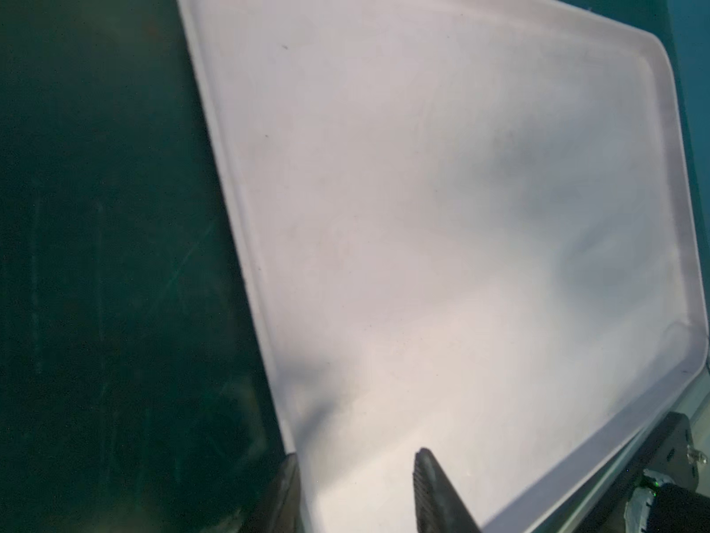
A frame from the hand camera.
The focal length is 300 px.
The spot at x=362, y=128 lies at roughly 13.5 centimeters from the camera.
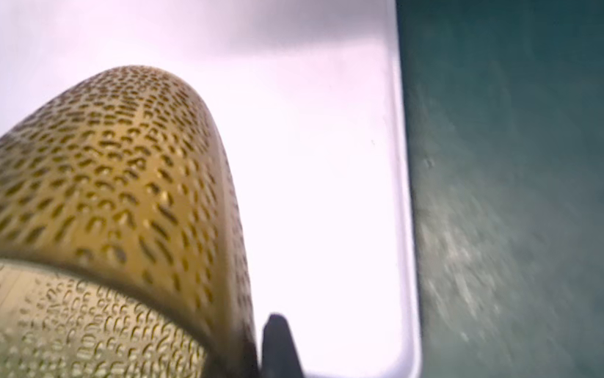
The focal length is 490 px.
The spot at x=327, y=298 lies at roughly 26.4 centimeters from the camera.
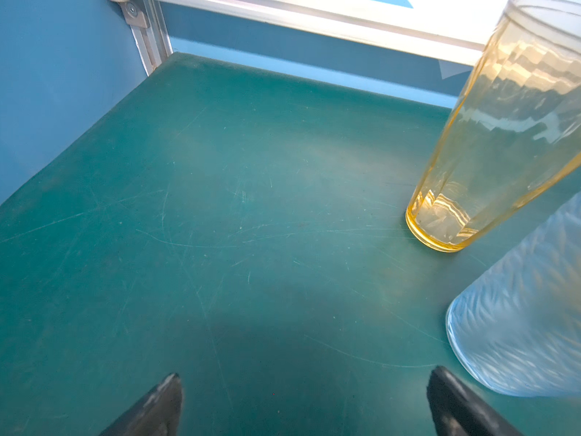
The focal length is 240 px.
The spot at x=328, y=134 lies at roughly 28.9 centimeters from the camera.
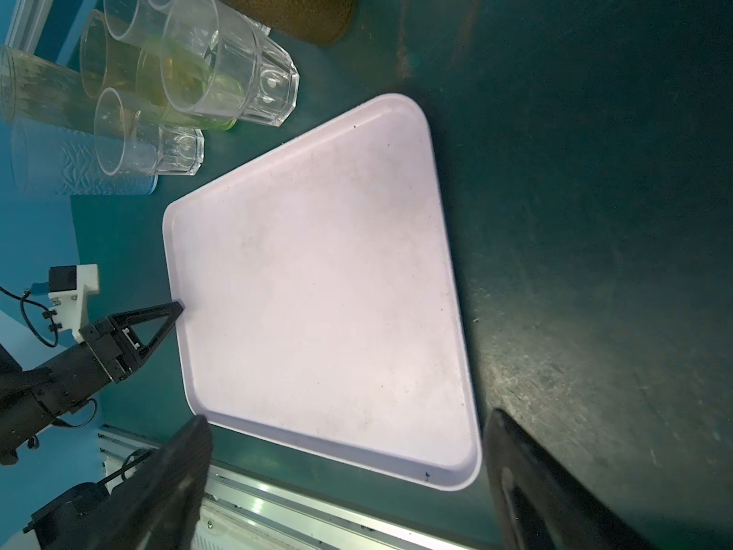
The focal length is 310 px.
The spot at x=248, y=398 lies at roughly 36.2 centimeters from the camera.
